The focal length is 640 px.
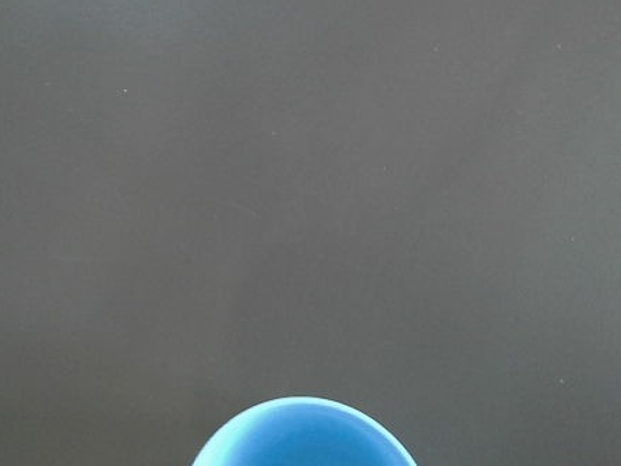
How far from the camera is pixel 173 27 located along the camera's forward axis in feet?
1.114

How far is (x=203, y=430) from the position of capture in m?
0.278

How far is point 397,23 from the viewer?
0.329 meters

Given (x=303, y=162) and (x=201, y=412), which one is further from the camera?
(x=303, y=162)

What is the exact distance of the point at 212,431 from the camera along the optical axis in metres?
0.278

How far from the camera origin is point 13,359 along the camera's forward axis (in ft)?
0.962

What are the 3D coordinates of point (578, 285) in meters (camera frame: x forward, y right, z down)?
(0.286, 0.114, 0.022)

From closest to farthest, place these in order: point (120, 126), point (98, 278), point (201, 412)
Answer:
point (201, 412) → point (98, 278) → point (120, 126)

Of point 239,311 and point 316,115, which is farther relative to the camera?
point 316,115

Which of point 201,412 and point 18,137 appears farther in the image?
point 18,137

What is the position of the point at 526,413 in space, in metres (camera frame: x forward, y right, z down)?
(0.272, 0.088, 0.074)

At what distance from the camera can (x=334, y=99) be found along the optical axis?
12.59 inches

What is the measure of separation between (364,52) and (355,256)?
10.6cm

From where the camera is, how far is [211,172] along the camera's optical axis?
313 mm

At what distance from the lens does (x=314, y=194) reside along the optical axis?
1.004 ft

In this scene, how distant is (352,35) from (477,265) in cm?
13.2

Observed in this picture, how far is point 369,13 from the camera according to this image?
0.332m

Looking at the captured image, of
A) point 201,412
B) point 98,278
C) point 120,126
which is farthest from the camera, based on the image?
point 120,126

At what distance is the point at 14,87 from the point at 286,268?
0.593 feet

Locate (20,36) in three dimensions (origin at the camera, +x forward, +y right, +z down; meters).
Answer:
(0.345, -0.161, -0.109)

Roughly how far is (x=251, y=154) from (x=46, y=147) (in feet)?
0.355

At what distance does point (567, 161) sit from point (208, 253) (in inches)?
6.67

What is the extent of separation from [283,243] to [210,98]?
87 millimetres
